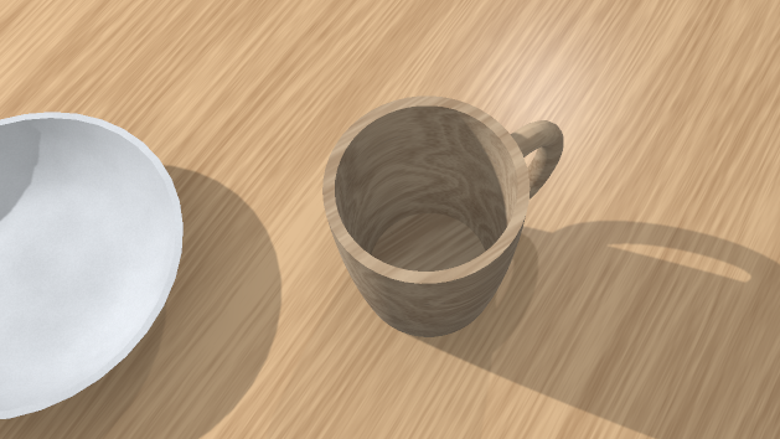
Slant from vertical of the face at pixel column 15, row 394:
44 deg
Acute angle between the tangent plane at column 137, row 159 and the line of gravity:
35 deg
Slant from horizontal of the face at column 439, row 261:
0 deg
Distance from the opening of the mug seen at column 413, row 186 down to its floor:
8.4 centimeters
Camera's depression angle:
67 deg
